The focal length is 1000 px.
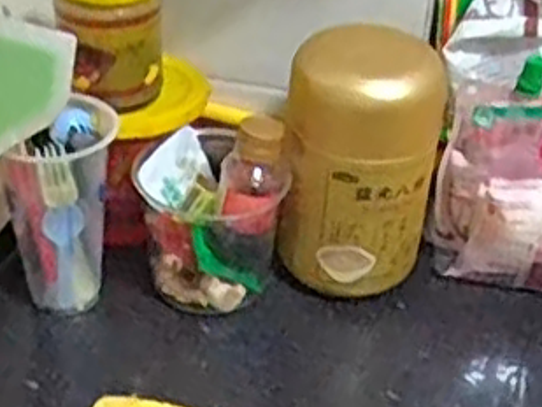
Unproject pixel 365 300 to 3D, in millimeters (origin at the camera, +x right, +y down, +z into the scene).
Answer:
(71, 73, 753)

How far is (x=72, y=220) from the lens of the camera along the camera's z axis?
0.681m

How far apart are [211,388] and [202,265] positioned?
95mm

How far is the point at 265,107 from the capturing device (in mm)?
825

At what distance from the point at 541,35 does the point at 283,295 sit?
270 mm

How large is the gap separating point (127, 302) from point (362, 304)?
174 millimetres

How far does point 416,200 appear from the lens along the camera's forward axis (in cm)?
72.3

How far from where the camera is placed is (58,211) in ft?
2.217

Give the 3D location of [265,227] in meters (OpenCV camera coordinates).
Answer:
(-0.004, 0.017, 0.729)

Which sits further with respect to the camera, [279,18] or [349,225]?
[279,18]

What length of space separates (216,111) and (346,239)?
18.3cm

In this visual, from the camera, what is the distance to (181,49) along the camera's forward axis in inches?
33.65

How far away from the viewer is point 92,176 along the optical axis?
0.683m

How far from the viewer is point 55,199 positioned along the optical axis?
2.200ft

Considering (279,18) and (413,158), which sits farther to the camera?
(279,18)

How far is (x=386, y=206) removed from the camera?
0.701 m

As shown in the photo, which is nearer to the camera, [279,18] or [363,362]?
[363,362]

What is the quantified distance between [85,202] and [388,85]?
21.8 centimetres

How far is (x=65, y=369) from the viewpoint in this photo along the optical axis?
0.718 metres

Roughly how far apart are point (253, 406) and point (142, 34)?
10.57 inches

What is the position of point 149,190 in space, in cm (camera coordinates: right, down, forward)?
(-8.5, -0.9, 71.6)
